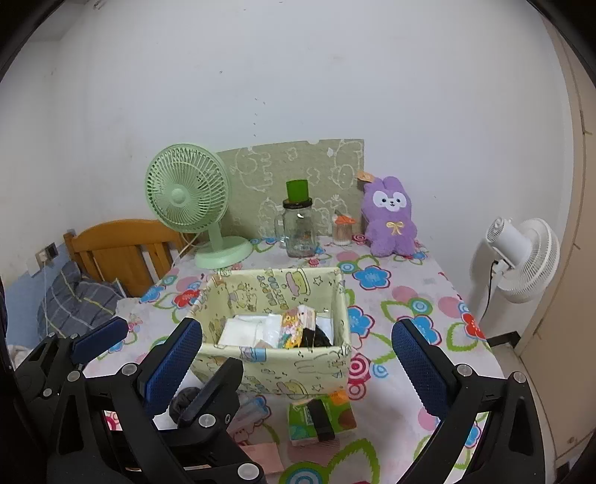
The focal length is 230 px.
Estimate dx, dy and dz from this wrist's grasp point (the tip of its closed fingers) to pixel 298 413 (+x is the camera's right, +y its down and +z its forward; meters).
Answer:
(0.001, 0.134, 0.076)

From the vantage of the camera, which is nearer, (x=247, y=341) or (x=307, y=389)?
(x=307, y=389)

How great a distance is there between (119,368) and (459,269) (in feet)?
3.308

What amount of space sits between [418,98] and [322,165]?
1.171ft

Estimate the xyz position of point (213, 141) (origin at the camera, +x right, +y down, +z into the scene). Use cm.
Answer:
(-24.6, -33.7, 59.0)

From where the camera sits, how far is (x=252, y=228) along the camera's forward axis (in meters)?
0.709

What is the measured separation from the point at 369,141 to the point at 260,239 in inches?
17.06

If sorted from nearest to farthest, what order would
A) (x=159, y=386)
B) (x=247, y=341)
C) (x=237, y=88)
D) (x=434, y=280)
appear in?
(x=159, y=386) < (x=247, y=341) < (x=434, y=280) < (x=237, y=88)

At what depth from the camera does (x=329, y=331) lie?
0.335m

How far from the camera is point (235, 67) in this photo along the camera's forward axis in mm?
473

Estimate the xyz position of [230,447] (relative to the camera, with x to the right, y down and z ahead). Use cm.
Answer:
(-2.6, 7.4, 6.3)

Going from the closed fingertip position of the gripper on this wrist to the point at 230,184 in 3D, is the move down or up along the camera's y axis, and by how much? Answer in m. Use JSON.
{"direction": "up", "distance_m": 0.191}

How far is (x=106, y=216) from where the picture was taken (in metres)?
0.737

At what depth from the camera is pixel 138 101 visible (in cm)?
51.8

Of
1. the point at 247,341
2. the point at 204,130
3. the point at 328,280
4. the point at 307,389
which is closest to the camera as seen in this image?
the point at 307,389

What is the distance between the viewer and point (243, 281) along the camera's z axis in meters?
0.346

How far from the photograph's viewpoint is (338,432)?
18.3 centimetres

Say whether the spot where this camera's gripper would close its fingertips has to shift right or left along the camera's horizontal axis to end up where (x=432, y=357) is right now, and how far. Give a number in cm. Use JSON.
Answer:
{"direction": "right", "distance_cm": 5.2}

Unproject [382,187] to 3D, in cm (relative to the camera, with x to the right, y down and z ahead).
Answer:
(22.7, -17.8, 55.7)

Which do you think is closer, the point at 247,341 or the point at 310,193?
the point at 247,341

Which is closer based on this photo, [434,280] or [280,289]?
[280,289]

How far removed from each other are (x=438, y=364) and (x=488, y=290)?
2.486 feet

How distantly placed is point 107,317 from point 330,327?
2.885ft

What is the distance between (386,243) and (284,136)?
0.390m

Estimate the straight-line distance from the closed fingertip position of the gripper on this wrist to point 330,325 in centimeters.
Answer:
23.3

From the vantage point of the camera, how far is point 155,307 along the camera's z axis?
0.429m

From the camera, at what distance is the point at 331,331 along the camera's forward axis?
0.333 m
